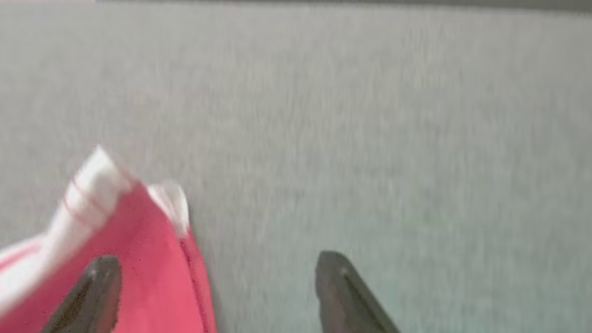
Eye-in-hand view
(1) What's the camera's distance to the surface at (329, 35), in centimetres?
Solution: 21.1 cm
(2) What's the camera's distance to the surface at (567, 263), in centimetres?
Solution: 14.7 cm
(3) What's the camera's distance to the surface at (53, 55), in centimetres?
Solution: 22.3 cm
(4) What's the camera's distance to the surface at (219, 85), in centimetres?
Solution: 19.9 cm
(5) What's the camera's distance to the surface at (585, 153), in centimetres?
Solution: 16.7 cm
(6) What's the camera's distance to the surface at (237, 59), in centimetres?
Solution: 20.7 cm
